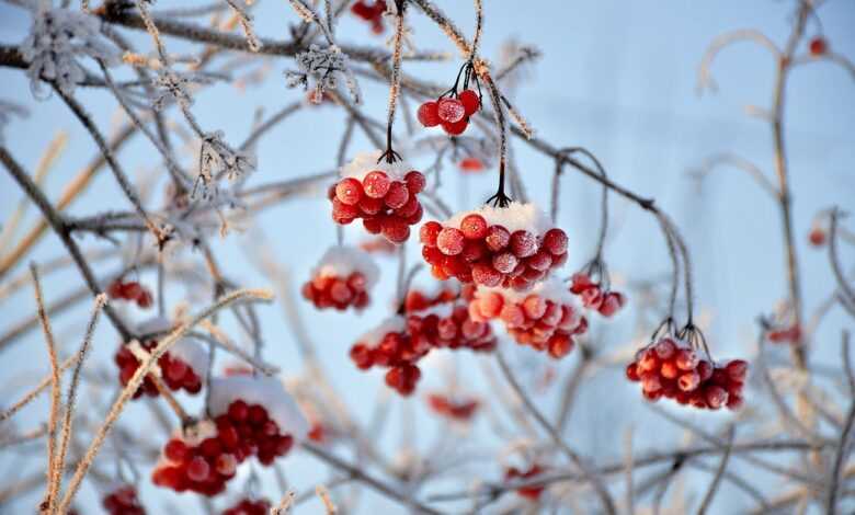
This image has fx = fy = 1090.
Q: Find the distance between the clump of snow at [509, 217] and the camera. Measure in mm. A rough figure will do.
A: 367
Q: Is the snow-covered berry cluster at [231, 435] bigger than the clump of snow at [509, 217], or the other way around?
A: snow-covered berry cluster
